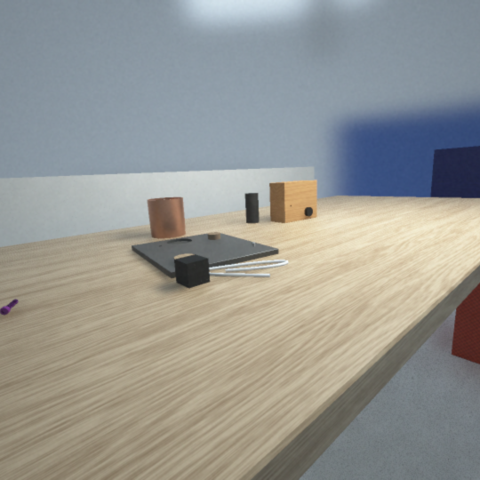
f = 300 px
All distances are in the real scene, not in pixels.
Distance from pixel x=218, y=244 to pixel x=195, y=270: 167 mm
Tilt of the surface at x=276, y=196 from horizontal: 90°
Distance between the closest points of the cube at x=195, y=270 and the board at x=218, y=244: 14 mm
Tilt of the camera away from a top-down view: 78°
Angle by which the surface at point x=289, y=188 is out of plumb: 0°
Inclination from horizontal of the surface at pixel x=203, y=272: 90°
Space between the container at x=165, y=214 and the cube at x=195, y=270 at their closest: 268 mm
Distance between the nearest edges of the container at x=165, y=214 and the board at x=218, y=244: 51 mm
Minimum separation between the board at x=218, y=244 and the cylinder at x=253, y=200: 153 mm
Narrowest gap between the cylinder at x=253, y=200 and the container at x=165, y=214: 165 mm
